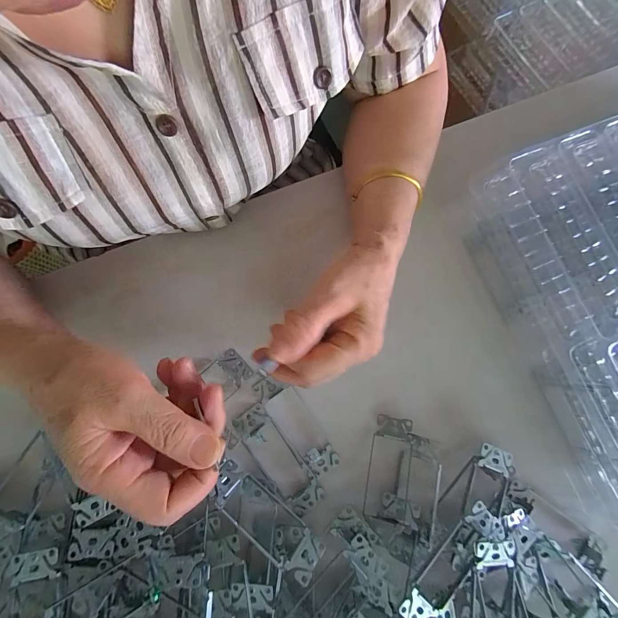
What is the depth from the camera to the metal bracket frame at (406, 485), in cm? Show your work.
Edge pixels: (379, 414), (431, 546)
True size parallel to the image plane ≈ 12.9 cm
Apparent size = sqrt((431 - 379)^2 + (546 - 414)^2) = 142 px
Focal length ≈ 320 px
Depth = focal length * true size / apparent size = 320 * 12.9 / 142 = 29.1 cm
